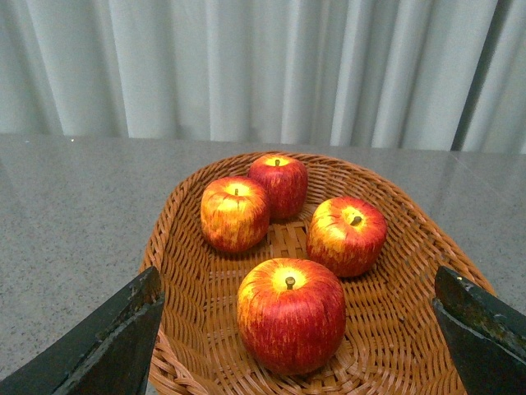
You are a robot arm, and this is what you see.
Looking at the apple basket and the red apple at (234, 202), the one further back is the red apple.
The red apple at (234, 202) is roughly 64 millimeters across.
